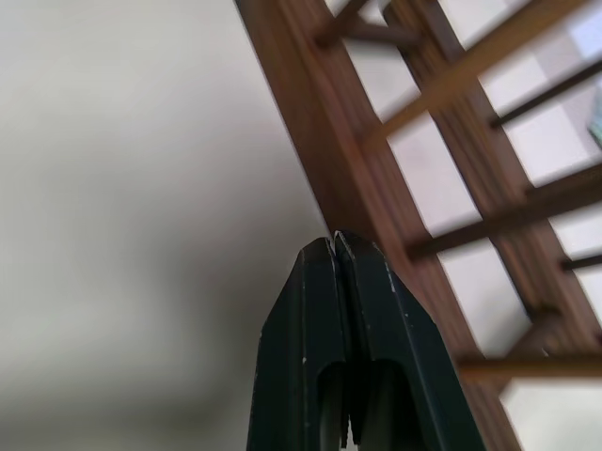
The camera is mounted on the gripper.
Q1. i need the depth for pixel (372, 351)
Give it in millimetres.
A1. 58 mm

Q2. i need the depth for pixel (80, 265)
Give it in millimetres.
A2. 83 mm

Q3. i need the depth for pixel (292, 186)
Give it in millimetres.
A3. 120 mm

